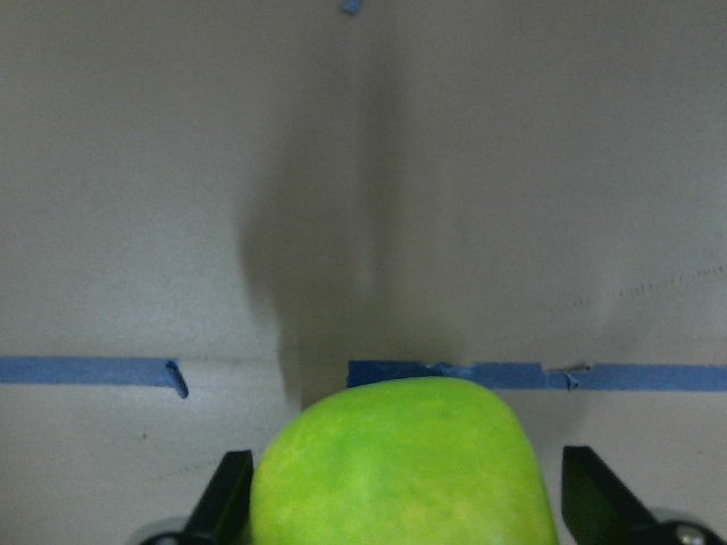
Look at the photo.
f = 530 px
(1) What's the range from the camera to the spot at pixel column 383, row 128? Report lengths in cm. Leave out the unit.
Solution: 13.2
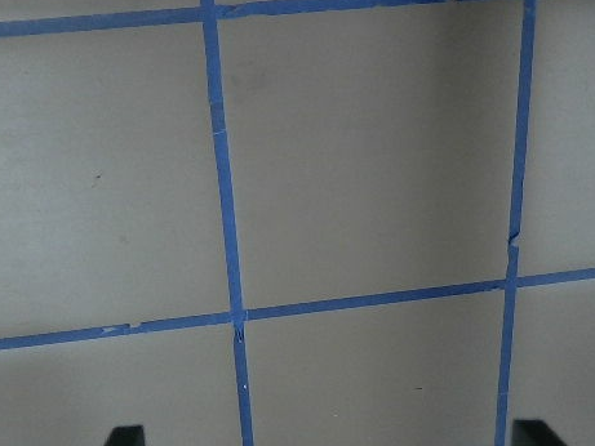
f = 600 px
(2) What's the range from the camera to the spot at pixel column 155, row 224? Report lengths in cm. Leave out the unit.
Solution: 46.0
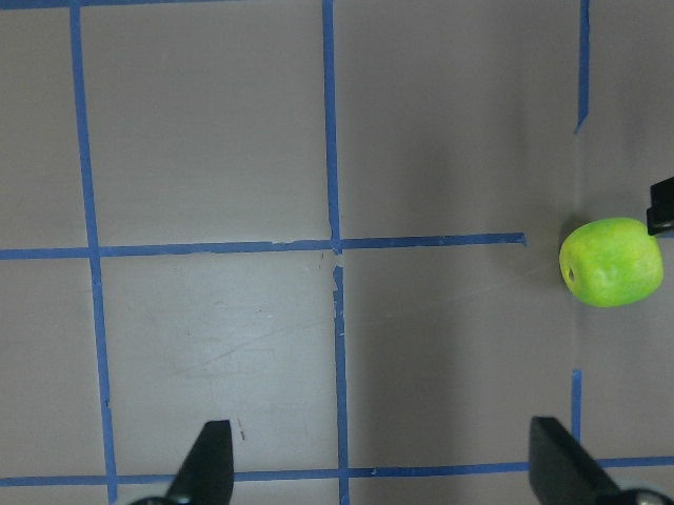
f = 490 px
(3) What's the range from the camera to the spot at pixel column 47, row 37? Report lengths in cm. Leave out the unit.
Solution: 45.9
